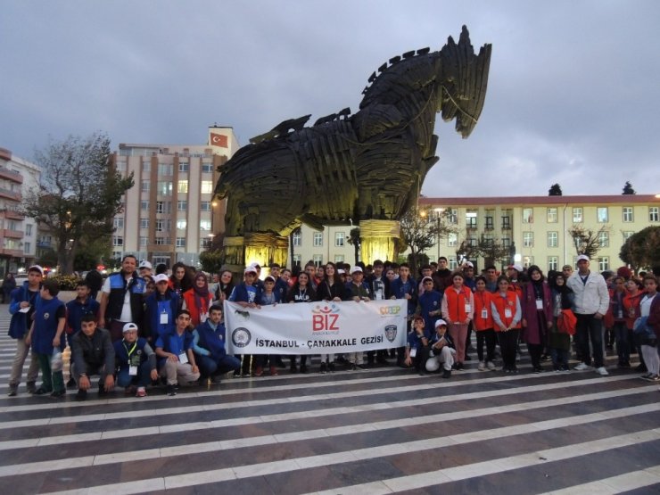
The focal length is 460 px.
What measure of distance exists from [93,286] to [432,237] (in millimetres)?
33812

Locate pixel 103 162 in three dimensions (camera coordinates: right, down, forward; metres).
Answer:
(-12.59, -4.70, 25.36)

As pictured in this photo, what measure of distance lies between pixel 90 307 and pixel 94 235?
22087 mm

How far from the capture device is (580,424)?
4.78 m

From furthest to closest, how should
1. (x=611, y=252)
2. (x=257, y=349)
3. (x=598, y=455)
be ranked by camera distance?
(x=611, y=252) > (x=257, y=349) > (x=598, y=455)

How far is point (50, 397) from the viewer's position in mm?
5824

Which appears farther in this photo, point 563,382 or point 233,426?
point 563,382

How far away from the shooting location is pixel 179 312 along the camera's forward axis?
20.9 ft

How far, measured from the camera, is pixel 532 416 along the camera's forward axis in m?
5.03

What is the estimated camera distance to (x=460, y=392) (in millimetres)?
6098

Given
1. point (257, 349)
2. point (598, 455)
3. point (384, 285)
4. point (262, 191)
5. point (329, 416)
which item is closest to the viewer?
point (598, 455)

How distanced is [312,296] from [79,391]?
12.0 ft

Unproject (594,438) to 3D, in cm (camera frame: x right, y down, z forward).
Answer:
(254, 183, 439)

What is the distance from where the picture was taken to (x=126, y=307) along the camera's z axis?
20.8 feet

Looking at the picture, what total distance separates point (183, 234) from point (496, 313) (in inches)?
2069

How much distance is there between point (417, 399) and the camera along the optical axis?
18.9 feet

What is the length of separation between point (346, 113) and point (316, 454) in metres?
9.04

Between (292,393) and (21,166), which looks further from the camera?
(21,166)

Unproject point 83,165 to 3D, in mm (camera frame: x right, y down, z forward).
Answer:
(-13404, -4460, 24859)

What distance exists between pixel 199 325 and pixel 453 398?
12.0ft

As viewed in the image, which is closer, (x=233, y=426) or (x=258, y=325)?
(x=233, y=426)

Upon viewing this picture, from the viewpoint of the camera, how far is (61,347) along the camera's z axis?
19.5ft

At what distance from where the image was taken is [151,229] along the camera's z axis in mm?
55531
